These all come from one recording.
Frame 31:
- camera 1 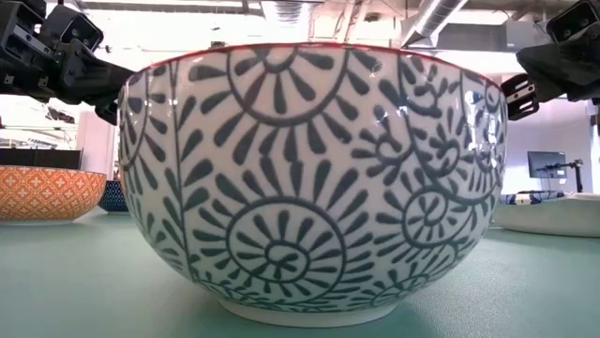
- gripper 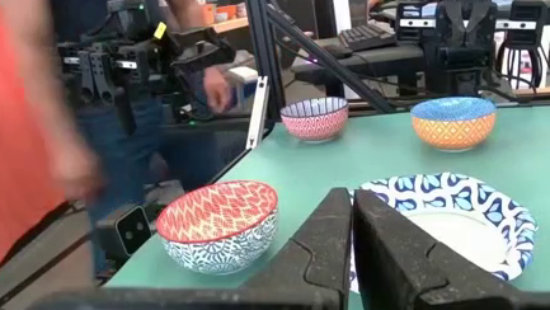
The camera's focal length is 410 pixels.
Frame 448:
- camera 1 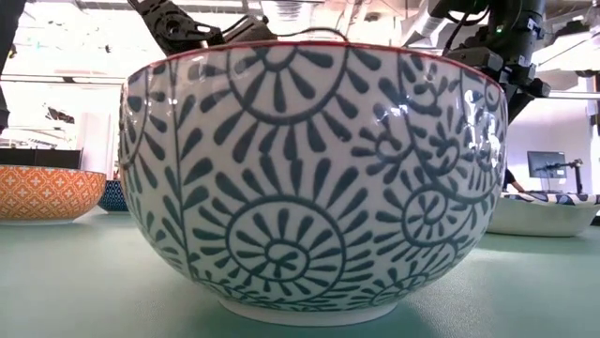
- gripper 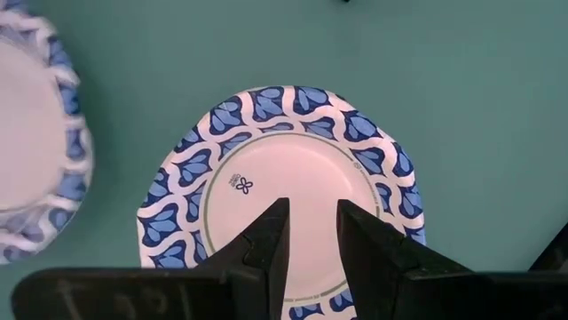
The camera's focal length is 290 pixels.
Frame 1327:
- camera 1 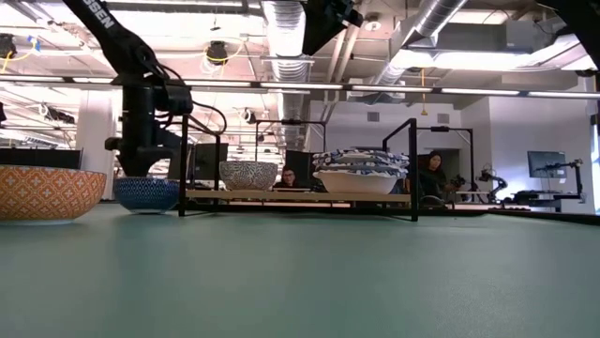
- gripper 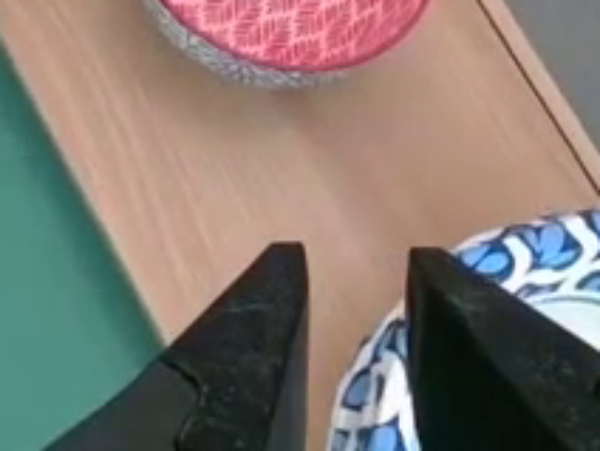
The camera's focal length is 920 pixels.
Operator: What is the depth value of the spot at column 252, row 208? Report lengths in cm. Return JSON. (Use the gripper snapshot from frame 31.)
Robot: {"result_cm": 42.1}
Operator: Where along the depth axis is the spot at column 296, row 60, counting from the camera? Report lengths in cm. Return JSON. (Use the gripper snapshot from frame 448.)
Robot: {"result_cm": 21.9}
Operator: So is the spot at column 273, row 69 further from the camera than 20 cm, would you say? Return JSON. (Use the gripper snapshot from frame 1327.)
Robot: {"result": true}
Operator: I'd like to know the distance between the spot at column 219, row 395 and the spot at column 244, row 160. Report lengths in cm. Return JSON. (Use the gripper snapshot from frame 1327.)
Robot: {"result_cm": 30.7}
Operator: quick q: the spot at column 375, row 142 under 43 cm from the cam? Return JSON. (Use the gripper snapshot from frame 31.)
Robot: {"result": false}
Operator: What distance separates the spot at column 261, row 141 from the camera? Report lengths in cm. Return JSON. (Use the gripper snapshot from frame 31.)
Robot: {"result_cm": 78.4}
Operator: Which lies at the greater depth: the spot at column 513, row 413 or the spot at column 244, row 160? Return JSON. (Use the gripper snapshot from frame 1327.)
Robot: {"result": "spot at column 244, row 160"}
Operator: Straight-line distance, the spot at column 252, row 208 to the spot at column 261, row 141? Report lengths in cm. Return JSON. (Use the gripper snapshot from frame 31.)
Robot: {"result_cm": 37.2}
